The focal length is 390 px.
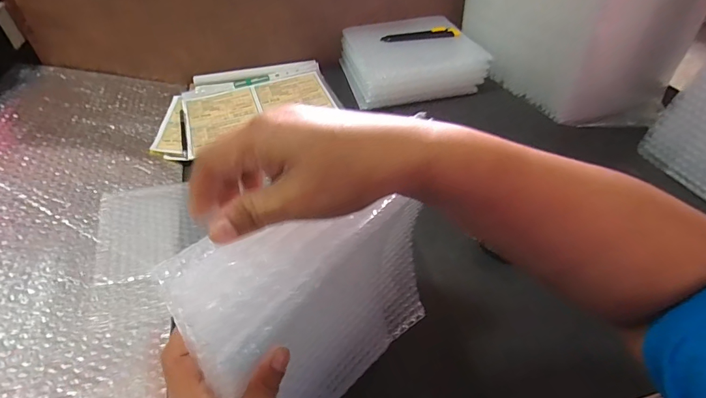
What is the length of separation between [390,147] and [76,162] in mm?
611

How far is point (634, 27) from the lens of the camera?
0.597 meters

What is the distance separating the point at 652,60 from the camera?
2.204 ft

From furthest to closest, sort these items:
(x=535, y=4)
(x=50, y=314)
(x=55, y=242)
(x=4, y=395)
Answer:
(x=535, y=4) → (x=55, y=242) → (x=50, y=314) → (x=4, y=395)

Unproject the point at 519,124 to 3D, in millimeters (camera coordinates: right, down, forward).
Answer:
(341, -153, 800)

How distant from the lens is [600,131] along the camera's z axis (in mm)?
683

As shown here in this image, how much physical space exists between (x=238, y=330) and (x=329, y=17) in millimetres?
816

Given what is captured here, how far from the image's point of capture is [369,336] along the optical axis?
393 millimetres

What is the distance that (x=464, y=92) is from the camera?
0.819 m

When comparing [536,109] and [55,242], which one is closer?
[55,242]

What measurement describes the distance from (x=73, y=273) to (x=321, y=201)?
1.444ft

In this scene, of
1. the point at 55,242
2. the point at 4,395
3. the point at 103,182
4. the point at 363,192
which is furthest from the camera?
the point at 103,182

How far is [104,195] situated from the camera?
0.572 metres

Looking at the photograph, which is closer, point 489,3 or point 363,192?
point 363,192

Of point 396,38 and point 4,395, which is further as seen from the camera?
point 396,38

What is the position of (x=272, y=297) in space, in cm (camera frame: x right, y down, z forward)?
(-4.2, 5.2, 20.3)

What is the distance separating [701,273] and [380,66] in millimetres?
653

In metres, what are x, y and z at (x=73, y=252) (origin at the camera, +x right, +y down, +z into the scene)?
(-0.360, 0.068, 0.488)

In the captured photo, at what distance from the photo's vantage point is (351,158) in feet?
0.597

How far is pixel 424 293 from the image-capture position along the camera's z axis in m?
0.474

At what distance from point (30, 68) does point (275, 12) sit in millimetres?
504

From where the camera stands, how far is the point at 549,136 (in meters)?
0.762

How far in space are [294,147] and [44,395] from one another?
1.266 feet
